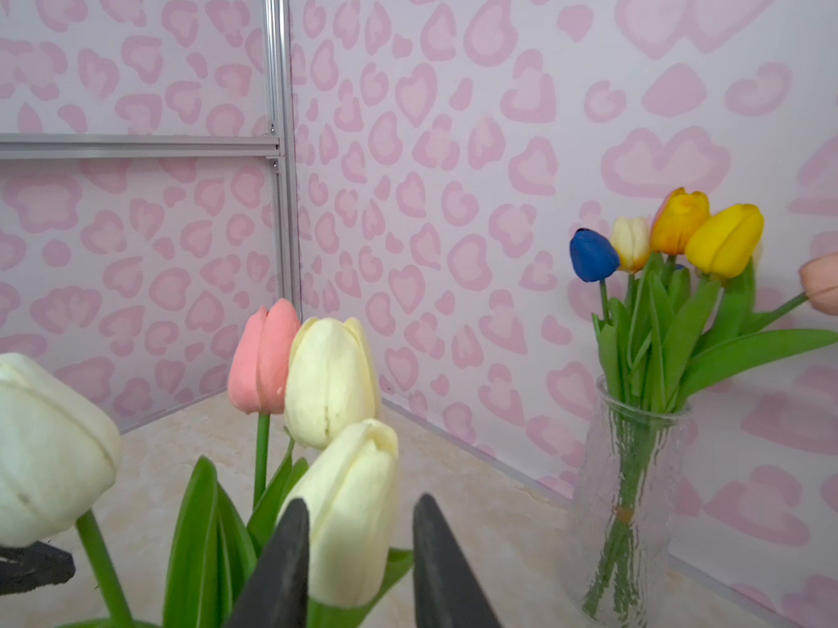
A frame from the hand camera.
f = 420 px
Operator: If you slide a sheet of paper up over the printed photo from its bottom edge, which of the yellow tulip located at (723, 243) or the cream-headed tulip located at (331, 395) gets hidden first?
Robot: the cream-headed tulip
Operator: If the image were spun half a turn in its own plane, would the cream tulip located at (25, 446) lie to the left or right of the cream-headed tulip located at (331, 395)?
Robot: right
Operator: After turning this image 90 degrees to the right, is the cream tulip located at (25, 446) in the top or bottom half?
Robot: top
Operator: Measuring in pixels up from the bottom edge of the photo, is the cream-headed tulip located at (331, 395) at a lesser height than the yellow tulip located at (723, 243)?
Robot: yes
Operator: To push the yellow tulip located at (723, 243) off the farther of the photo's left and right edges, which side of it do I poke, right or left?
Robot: right
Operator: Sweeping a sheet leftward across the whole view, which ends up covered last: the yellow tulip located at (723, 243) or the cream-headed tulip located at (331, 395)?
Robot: the cream-headed tulip
